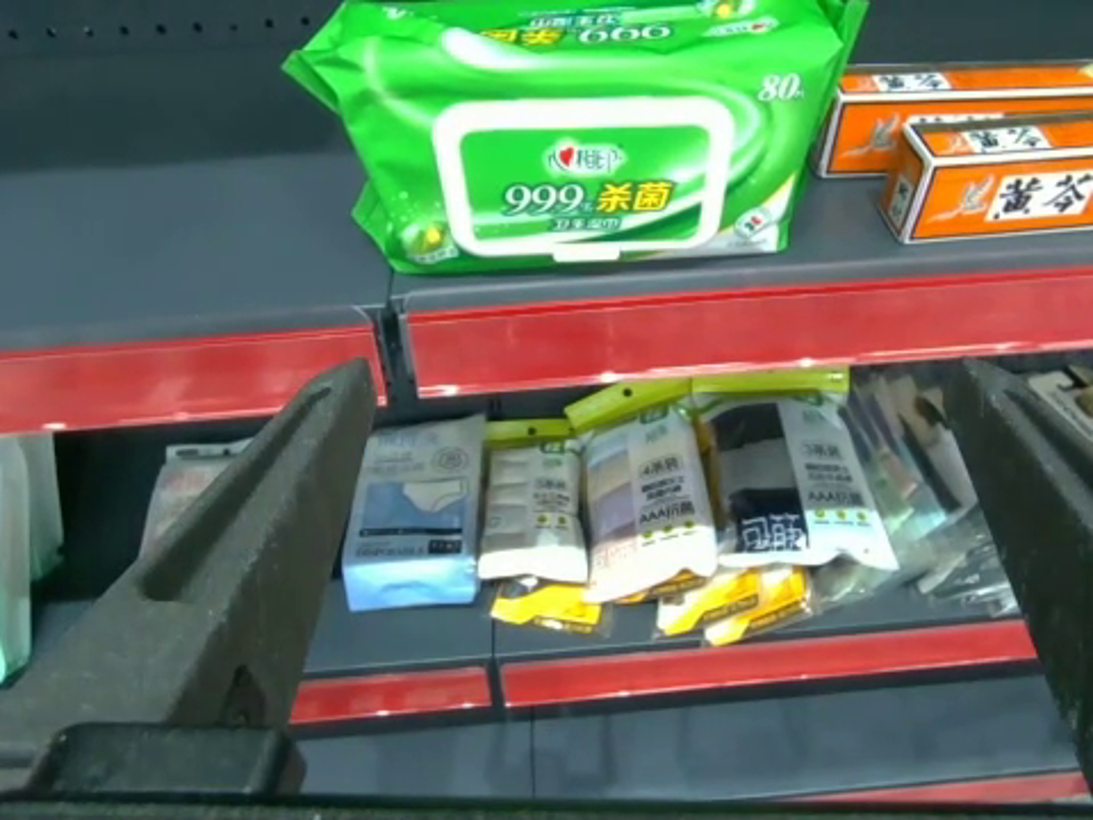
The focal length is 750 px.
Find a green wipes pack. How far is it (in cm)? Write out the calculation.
Location: (579, 126)
Endpoints: (349, 136), (816, 136)
Apparent size = 816 − 349 = 467 px
True size ≈ 18.4 cm
Distance from the camera = focal length × true size ÷ apparent size = 750 × 18.4 ÷ 467 = 29.6 cm
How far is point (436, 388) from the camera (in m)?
0.34
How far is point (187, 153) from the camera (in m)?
0.43
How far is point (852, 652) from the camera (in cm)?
70.0
